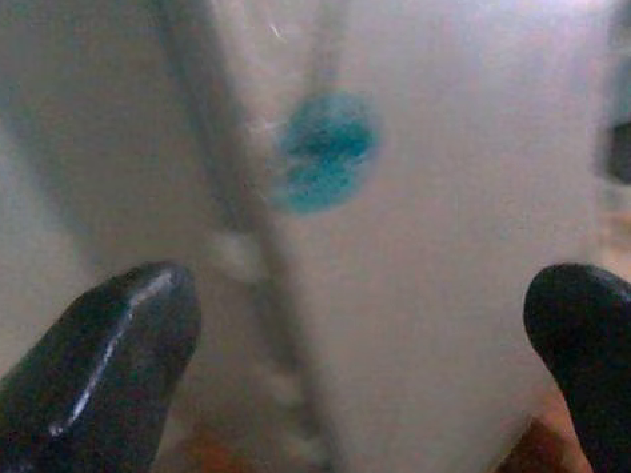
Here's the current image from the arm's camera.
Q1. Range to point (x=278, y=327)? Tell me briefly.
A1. 357 millimetres, roughly.

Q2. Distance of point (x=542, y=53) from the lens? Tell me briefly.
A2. 478 millimetres.

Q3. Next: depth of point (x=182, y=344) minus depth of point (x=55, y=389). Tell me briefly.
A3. 33 millimetres farther.

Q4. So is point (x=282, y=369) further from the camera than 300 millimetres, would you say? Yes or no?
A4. yes

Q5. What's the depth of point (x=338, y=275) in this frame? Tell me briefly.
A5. Estimated at 370 millimetres.

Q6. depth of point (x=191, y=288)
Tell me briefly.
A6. Somewhere near 102 millimetres.

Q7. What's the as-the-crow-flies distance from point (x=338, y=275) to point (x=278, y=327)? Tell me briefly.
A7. 54 millimetres

